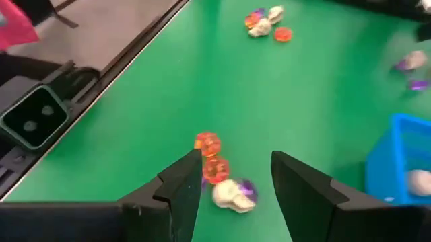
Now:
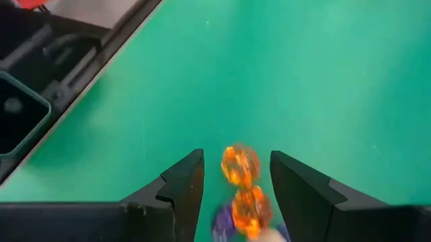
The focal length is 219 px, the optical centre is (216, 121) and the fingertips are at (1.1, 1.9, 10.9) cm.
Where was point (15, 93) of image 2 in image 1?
[49, 103]
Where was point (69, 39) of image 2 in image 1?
[81, 70]
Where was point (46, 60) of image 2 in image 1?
[68, 82]
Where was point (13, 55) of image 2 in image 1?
[50, 76]
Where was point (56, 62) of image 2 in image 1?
[73, 84]
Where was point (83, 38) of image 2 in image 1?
[89, 69]
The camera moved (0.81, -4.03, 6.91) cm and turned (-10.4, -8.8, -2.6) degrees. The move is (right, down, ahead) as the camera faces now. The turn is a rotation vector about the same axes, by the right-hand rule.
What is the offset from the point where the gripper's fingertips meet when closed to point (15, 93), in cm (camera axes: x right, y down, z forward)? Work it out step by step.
Same point in image 1: (49, 103)
Lens distortion: small
Without the rotation = (49, 103) rotated by (10.4, 8.8, 2.6) degrees = (94, 59)
Disparity in x = 94 - 15 = 79 px
Pixels from centre = 94 - 216 = -122 px
Depth = (focal length * move right - pixels from centre * move ahead) / disparity = (219 * 0.81 - (-122) * 6.91) / 79 = (177.39 - (-843.02)) / 79 = 1020.41 / 79 = 12.9 cm
Right of the camera ~ -12.0 cm
Down from the camera ~ -1.7 cm
Offset = (right, down, depth) - fingertips = (-12.0, -1.7, 12.9) - (1.1, 1.9, 10.9) = (-13.1, -3.6, 2.0) cm
Between the fingers? no
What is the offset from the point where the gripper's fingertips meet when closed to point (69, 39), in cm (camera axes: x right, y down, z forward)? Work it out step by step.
Same point in image 1: (81, 70)
Lens distortion: small
Without the rotation = (81, 70) rotated by (10.4, 8.8, 2.6) degrees = (120, 26)
Disparity in x = 120 - 69 = 51 px
Pixels from centre = 120 - 216 = -96 px
Depth = (focal length * move right - pixels from centre * move ahead) / disparity = (219 * 0.81 - (-96) * 6.91) / 51 = (177.39 - (-663.36)) / 51 = 840.75 / 51 = 16.5 cm
Right of the camera ~ -11.3 cm
Down from the camera ~ -6.3 cm
Offset = (right, down, depth) - fingertips = (-11.3, -6.3, 16.5) - (1.1, 1.9, 10.9) = (-12.4, -8.2, 5.6) cm
Between the fingers? no
